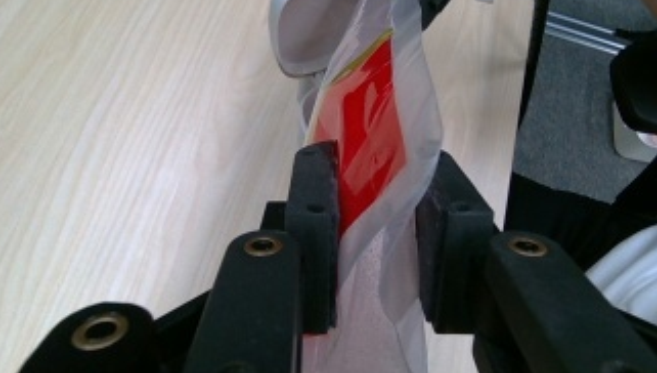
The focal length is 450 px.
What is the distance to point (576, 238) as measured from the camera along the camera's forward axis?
440mm

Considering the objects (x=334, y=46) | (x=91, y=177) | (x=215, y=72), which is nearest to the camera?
(x=334, y=46)

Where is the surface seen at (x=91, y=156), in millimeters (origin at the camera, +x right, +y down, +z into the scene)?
(-197, -25, 372)

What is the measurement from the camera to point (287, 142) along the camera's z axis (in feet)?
1.274

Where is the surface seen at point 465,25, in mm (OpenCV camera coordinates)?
(140, -164, 446)

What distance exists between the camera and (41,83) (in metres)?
0.393

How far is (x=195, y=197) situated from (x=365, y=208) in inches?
11.72

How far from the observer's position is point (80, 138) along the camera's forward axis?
0.377 meters

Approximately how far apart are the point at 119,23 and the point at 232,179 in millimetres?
193

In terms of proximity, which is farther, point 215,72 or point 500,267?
point 215,72

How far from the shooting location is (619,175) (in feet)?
3.547

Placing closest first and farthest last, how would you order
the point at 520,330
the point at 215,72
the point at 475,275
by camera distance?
1. the point at 520,330
2. the point at 475,275
3. the point at 215,72

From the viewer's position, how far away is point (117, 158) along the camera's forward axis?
14.70 inches

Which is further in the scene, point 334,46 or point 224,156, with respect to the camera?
point 224,156

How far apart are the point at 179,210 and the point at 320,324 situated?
0.977 ft

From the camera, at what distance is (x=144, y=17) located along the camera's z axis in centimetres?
42.3

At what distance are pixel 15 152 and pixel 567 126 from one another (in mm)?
1161

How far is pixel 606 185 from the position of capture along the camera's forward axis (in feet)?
3.502

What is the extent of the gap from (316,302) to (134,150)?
335mm

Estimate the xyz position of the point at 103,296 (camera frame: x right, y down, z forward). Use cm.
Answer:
(-16.8, 8.2, 33.6)

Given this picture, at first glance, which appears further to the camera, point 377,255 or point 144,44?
point 144,44

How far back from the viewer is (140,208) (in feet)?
1.182

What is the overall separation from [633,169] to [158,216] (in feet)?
3.819
